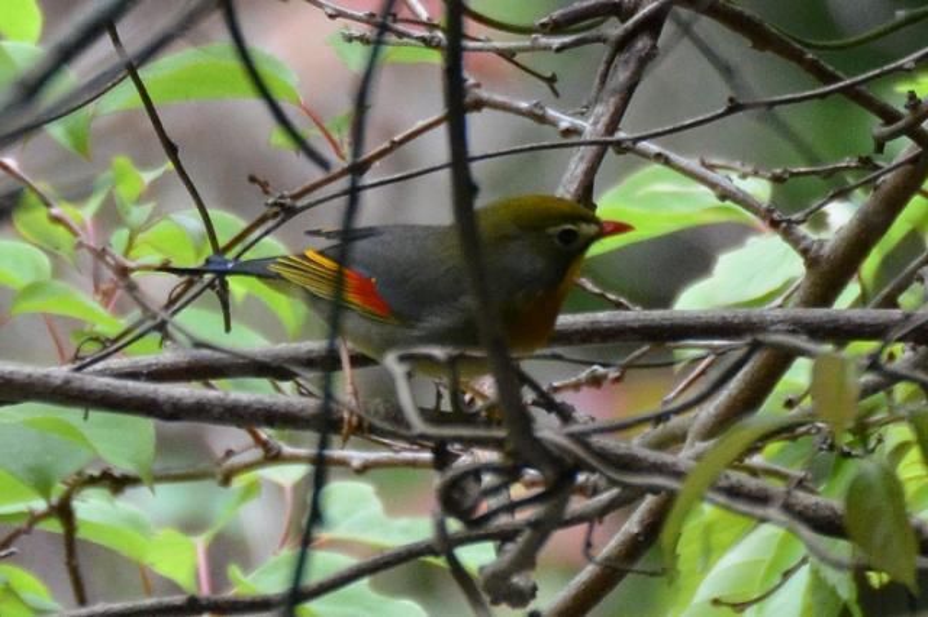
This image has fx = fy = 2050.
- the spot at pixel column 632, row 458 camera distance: 46.0 cm.
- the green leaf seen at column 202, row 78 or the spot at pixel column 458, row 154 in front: The spot at pixel column 458, row 154.
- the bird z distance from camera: 63.9 cm.
